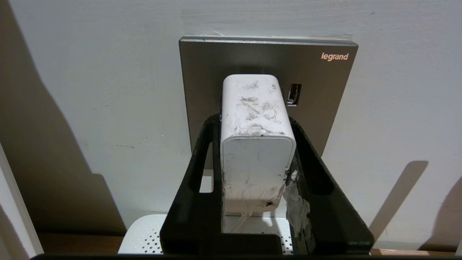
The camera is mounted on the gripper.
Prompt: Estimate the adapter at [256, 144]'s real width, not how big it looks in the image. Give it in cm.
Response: 3.0 cm

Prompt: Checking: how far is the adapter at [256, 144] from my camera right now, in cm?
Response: 9.2 cm

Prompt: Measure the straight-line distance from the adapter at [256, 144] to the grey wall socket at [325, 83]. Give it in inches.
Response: 2.5 in

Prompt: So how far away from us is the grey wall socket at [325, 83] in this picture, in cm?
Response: 12.9 cm

